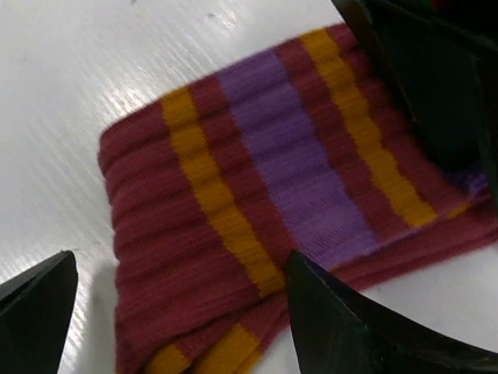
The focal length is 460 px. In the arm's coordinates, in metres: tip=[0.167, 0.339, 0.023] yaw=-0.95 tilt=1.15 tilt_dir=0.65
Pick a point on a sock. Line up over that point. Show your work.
Sock: at (287, 152)
Going straight down, the gripper lands at: (179, 265)
Error right in the picture ≈ 0.036 m
Error up in the picture ≈ 0.035 m
Picture right, in the arm's axes = (cos(yaw), sin(yaw)) = (cos(-0.95), sin(-0.95)) = (0.582, -0.813)
Picture up, in the arm's axes = (-sin(yaw), cos(yaw)) = (0.813, 0.582)
Move = error right × picture right + error up × picture up = 0.036 × (0.582, -0.813) + 0.035 × (0.813, 0.582) = (0.049, -0.009) m
New position = tip + move = (0.167, 0.339) + (0.049, -0.009) = (0.216, 0.330) m
Distance to move = √(0.049² + (-0.009)²) = 0.050 m
Lined up to begin with (within 0.02 m)? 0.050 ≥ 0.02, so no
